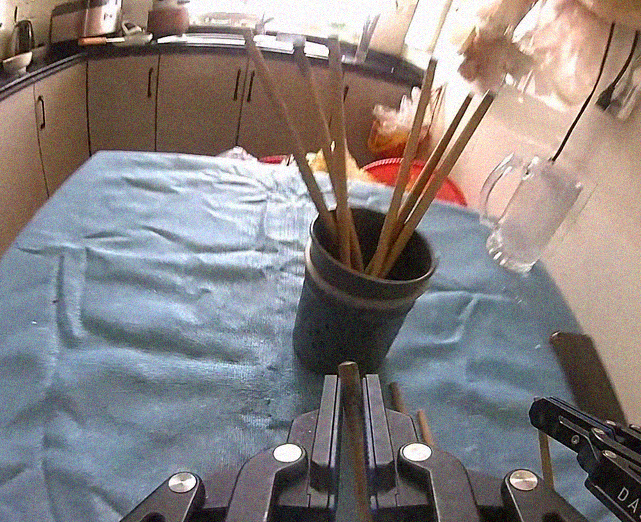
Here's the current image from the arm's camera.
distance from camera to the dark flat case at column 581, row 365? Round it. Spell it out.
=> twelve inches
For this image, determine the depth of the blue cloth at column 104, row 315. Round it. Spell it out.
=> nine inches
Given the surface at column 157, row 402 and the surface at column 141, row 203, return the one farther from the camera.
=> the surface at column 141, row 203
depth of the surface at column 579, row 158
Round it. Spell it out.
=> twenty inches
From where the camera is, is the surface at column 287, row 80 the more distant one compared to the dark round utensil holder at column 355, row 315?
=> yes
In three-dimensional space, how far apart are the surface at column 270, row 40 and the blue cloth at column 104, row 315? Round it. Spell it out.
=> fifty-eight inches
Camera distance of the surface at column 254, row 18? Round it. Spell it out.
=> fifty-eight inches
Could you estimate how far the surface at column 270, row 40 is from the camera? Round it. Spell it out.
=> fifty inches
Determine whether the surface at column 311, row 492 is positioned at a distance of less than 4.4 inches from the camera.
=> yes
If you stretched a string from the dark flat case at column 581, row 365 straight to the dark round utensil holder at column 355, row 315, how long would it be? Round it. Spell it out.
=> twelve inches
